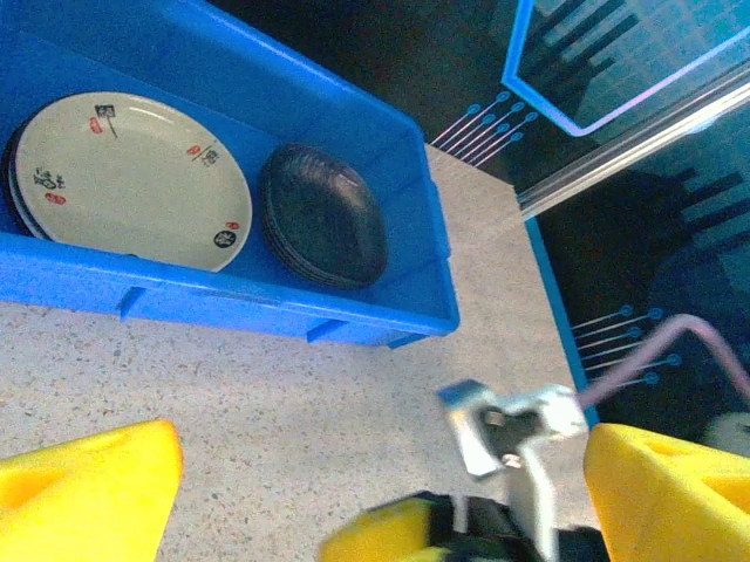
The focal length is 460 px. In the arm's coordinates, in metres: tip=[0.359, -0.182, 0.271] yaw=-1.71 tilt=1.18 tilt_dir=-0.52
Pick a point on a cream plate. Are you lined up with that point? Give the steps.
Cream plate: at (121, 175)
Where the gripper would land if it went straight down: (80, 519)
Error right in the picture ≈ -0.049 m, after correcting for the viewing angle (in raw pixels, the point is right of the landing spot)
Error up in the picture ≈ 0.215 m
Picture right, in the arm's axes = (cos(yaw), sin(yaw)) = (cos(-1.71), sin(-1.71)) = (-0.139, -0.990)
Picture up, in the arm's axes = (-sin(yaw), cos(yaw)) = (0.990, -0.139)
Move = error right × picture right + error up × picture up = -0.049 × (-0.139, -0.990) + 0.215 × (0.990, -0.139) = (0.220, 0.019) m
Goal = tip + move = (0.359, -0.182) + (0.220, 0.019) = (0.579, -0.163) m
Distance to move = √(0.220² + 0.019²) = 0.221 m
Lined up (within 0.02 m)? 0.221 ≥ 0.02, so no
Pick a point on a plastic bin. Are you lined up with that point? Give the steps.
Plastic bin: at (185, 55)
Where the gripper would land if it went straight down: (80, 519)
Error right in the picture ≈ -0.042 m, after correcting for the viewing angle (in raw pixels, the point is right of the landing spot)
Error up in the picture ≈ 0.334 m
Picture right, in the arm's axes = (cos(yaw), sin(yaw)) = (cos(-1.71), sin(-1.71)) = (-0.139, -0.990)
Picture up, in the arm's axes = (-sin(yaw), cos(yaw)) = (0.990, -0.139)
Move = error right × picture right + error up × picture up = -0.042 × (-0.139, -0.990) + 0.334 × (0.990, -0.139) = (0.336, -0.005) m
Goal = tip + move = (0.359, -0.182) + (0.336, -0.005) = (0.695, -0.187) m
Distance to move = √(0.336² + (-0.005)²) = 0.336 m
Lined up (within 0.02 m)? 0.336 ≥ 0.02, so no
